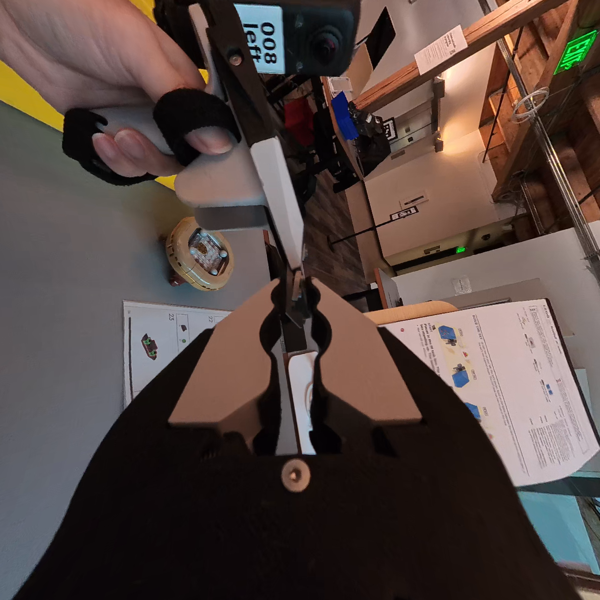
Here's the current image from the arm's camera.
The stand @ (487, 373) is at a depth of 43.3 centimetres.
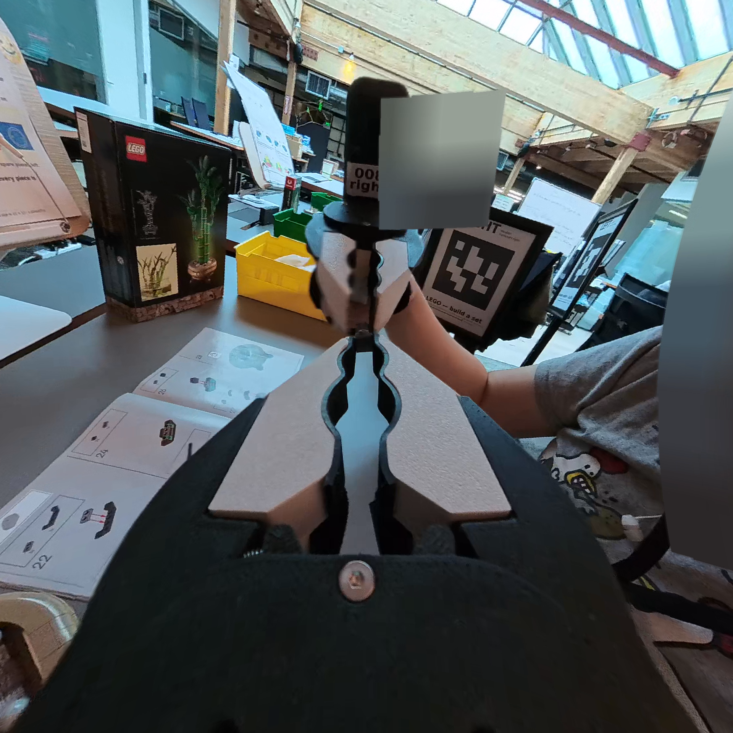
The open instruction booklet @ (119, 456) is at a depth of 30.4 centimetres.
